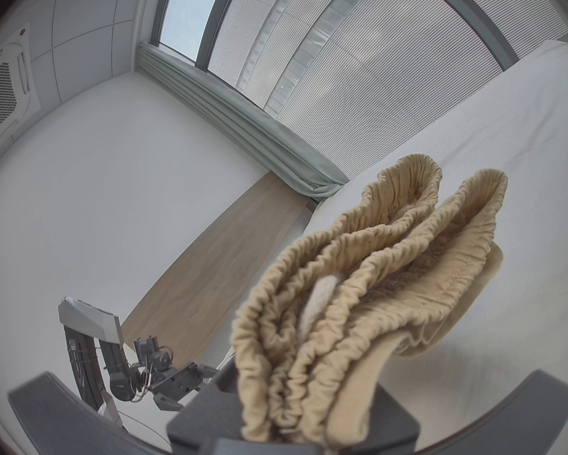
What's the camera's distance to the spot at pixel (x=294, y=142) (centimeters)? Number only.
116
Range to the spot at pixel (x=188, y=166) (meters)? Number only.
1.13
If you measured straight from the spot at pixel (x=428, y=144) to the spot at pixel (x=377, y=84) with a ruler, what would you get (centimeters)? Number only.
53
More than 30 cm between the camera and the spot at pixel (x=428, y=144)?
Yes
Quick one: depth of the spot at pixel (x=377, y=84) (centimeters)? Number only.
78
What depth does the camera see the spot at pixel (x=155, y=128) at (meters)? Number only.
1.13
